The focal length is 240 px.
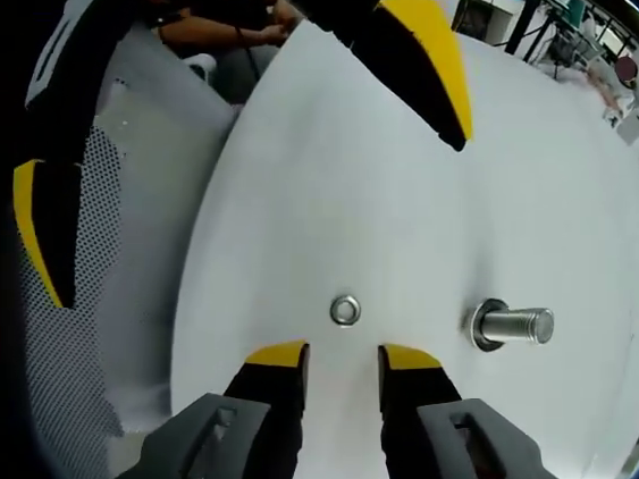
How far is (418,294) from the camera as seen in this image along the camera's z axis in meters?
0.146

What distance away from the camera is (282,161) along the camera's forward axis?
0.599 feet

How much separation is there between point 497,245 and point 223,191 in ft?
0.724

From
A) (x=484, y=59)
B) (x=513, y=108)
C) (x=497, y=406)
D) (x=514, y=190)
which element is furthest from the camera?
(x=484, y=59)

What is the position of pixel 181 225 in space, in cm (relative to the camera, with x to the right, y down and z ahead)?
(-11.6, -1.2, 17.8)

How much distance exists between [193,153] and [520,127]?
0.340 meters

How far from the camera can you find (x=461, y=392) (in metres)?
0.123

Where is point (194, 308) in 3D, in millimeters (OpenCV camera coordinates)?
(-93, 50, 156)

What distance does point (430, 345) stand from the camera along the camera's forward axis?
0.135 m

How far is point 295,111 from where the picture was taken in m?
0.197

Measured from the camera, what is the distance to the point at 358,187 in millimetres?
170

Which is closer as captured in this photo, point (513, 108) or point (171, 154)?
point (171, 154)

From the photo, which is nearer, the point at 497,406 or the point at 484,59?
the point at 497,406

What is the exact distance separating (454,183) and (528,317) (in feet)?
0.391

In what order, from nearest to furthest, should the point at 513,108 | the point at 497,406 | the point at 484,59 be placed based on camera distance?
the point at 497,406
the point at 513,108
the point at 484,59

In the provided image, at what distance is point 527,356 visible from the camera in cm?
12.0

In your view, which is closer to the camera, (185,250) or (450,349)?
(450,349)

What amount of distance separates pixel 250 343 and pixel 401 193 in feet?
0.490

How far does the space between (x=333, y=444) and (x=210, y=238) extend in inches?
6.86

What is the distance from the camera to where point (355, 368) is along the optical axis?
0.137 meters

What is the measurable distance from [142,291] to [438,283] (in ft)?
0.729

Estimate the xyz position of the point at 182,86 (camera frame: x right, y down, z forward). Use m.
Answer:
(-0.118, -0.127, 0.147)

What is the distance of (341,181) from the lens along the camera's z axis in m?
0.173
